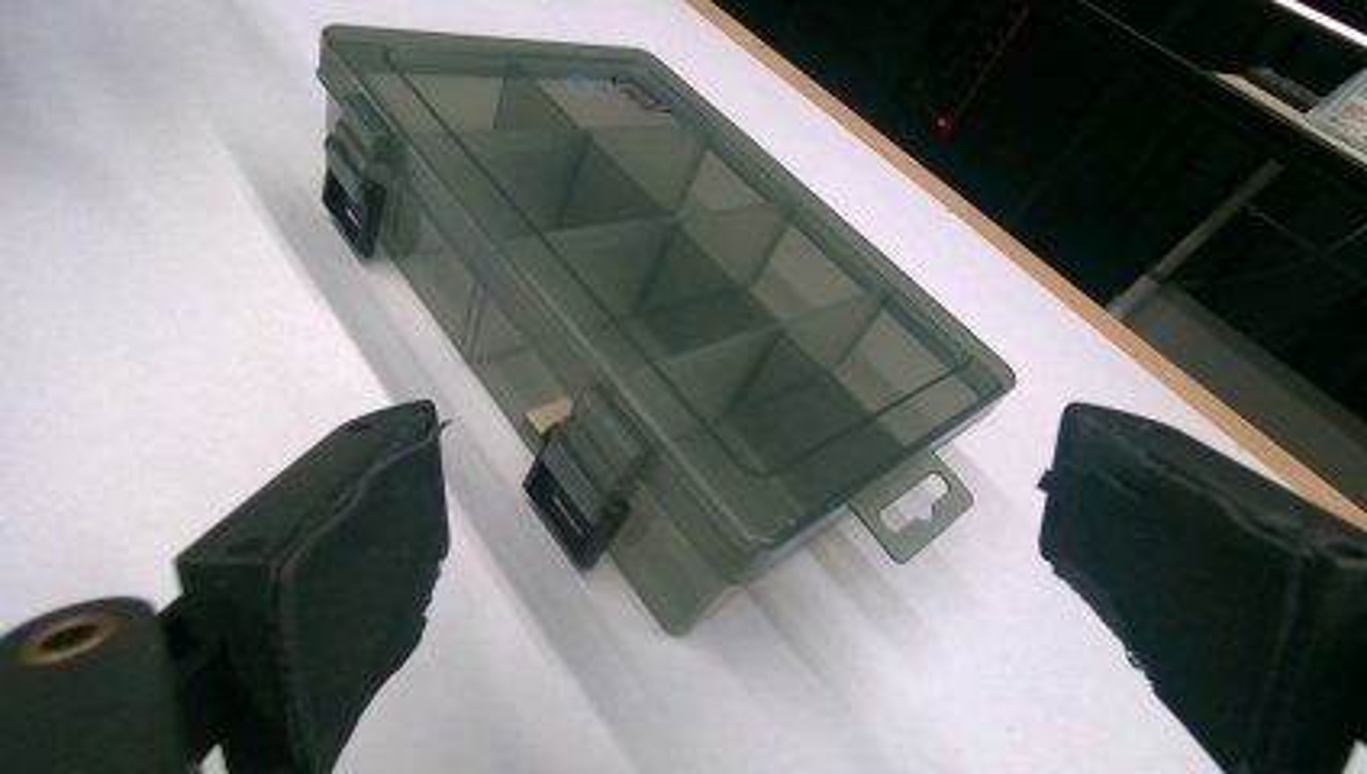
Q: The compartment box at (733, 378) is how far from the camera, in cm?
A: Estimated at 20.0cm.
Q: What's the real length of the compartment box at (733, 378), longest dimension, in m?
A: Estimated 0.212m.
